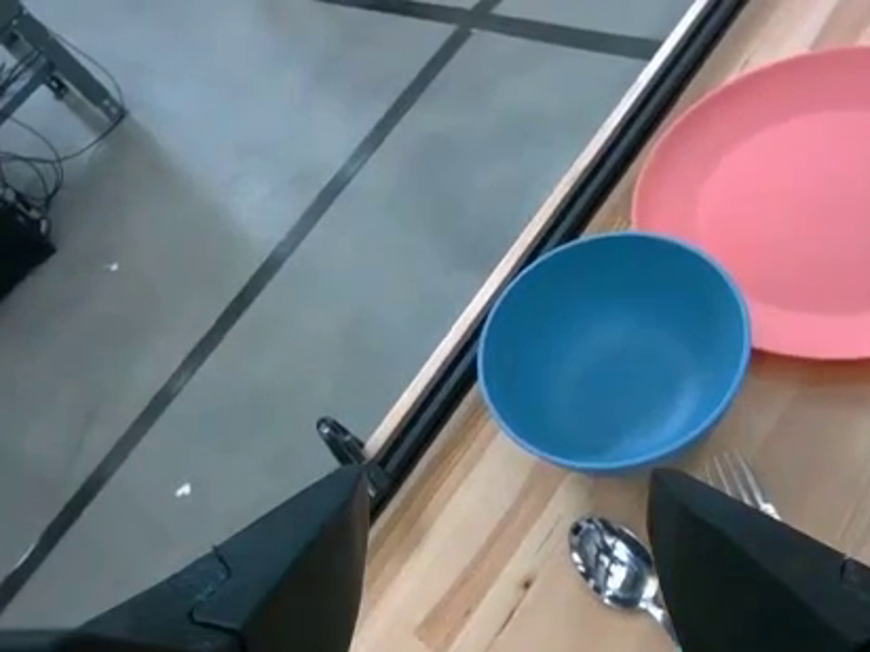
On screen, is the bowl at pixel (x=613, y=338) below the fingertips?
no
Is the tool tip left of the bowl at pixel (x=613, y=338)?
yes
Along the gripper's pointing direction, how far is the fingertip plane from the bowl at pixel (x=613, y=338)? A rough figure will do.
roughly 13 inches
